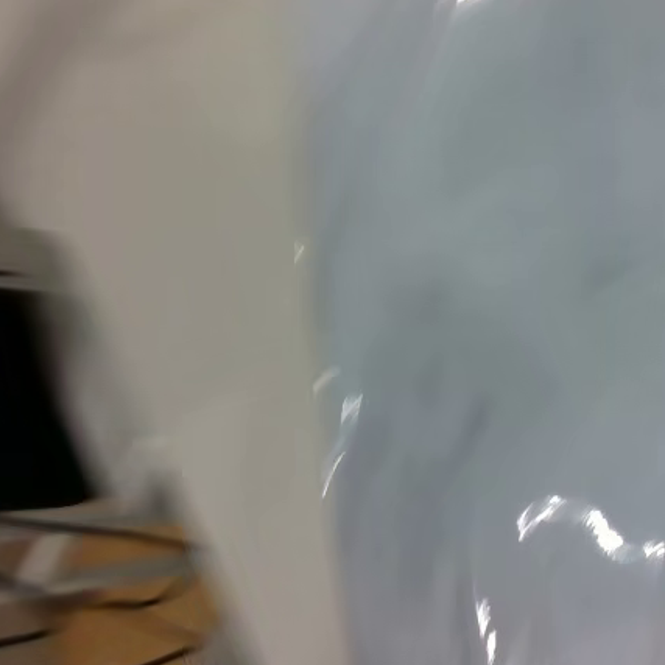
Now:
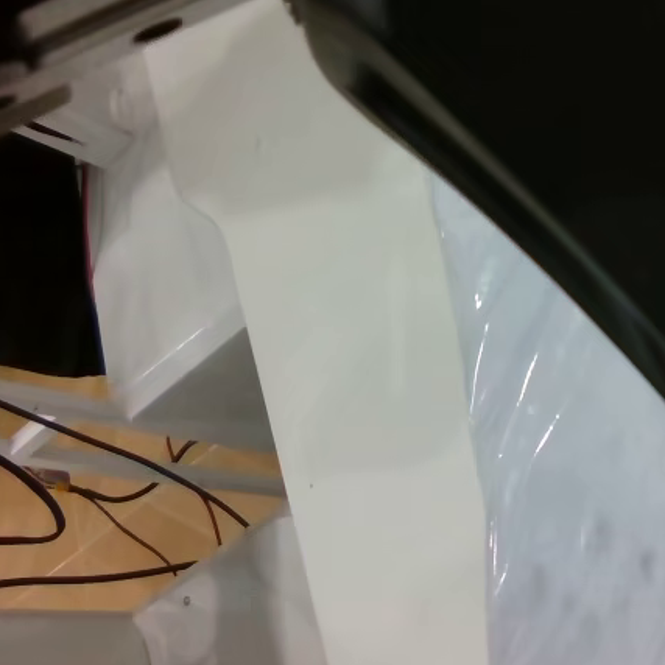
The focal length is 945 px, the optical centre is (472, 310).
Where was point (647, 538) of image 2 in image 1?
[449, 318]
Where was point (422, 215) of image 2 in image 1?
[201, 131]
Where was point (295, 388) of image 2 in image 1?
[151, 350]
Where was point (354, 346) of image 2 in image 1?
[184, 283]
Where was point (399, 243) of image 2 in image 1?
[191, 168]
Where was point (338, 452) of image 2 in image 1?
[198, 389]
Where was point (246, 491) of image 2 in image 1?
hidden
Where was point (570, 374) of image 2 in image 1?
[351, 204]
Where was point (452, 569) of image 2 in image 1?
[313, 444]
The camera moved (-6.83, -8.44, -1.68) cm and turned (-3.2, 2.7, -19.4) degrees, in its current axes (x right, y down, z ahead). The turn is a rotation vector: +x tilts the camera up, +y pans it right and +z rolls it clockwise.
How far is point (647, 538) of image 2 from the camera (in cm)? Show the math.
Match in image 1: (449, 318)
Lens distortion: small
With the camera's turn undone = (449, 318) rotated by (3.2, -2.7, 19.4) degrees = (413, 251)
Disparity in y = 251 - 538 = -287 px
Pixels from centre = 251 - 310 = -59 px
Depth = (focal length * move down - pixels from centre * move ahead) / disparity = (945 * (-8.44) - (-59) * (-1.68)) / (-287) = (-7975.8 - 99.12) / (-287) = -8074.92 / (-287) = 28.1 cm
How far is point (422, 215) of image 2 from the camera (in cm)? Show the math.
Match in image 1: (201, 131)
Lens distortion: small
With the camera's turn undone = (201, 131) rotated by (3.2, -2.7, 19.4) degrees = (235, -16)
Disparity in y = -16 - 215 = -231 px
Pixels from centre = -16 - 310 = -326 px
Depth = (focal length * move down - pixels from centre * move ahead) / disparity = (945 * (-8.44) - (-326) * (-1.68)) / (-231) = (-7975.8 - 547.68) / (-231) = -8523.48 / (-231) = 36.9 cm
